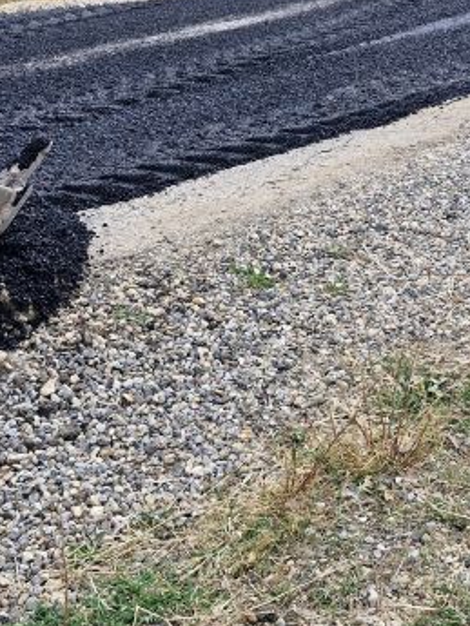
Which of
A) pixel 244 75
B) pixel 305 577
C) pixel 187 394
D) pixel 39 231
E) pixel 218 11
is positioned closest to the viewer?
pixel 305 577

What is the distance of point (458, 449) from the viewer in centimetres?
322

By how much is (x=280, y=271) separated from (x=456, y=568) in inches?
67.3

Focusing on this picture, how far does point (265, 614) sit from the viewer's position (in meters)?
2.66

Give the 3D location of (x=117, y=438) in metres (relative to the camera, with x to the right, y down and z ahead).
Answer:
(-0.36, 0.38, 3.27)

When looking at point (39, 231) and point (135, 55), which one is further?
point (135, 55)

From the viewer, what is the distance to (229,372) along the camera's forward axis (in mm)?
3568

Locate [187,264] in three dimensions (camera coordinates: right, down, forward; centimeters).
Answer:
(-19, -21, 427)

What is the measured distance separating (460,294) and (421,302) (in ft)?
0.55

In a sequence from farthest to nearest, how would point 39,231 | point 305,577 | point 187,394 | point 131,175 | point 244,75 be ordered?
1. point 244,75
2. point 131,175
3. point 39,231
4. point 187,394
5. point 305,577

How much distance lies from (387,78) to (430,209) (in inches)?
80.2

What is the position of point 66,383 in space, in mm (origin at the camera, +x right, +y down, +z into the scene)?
(-559, 229, 3506)

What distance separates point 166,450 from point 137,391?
325 mm

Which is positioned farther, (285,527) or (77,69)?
(77,69)

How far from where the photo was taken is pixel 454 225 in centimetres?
459

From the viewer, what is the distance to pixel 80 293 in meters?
4.01

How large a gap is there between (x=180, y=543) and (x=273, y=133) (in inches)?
127

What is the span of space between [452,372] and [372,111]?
277 cm

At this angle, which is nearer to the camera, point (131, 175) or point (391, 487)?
point (391, 487)

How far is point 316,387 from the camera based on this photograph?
3.49 meters

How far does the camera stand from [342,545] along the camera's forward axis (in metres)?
2.87

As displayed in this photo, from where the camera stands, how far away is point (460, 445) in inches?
127

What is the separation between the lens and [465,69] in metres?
6.66
